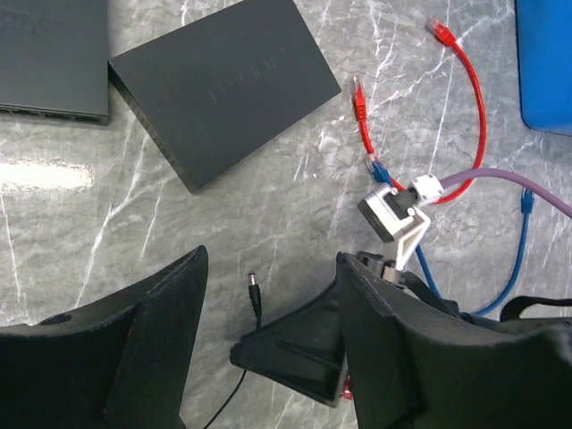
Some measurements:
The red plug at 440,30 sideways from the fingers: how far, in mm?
182 mm to the right, more or less.

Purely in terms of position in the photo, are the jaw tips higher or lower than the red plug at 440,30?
In the photo, the jaw tips appear lower than the red plug at 440,30.

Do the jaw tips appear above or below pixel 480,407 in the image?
The jaw tips appear above pixel 480,407 in the image.

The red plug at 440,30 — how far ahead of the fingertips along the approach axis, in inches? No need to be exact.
Around 14 in forward.

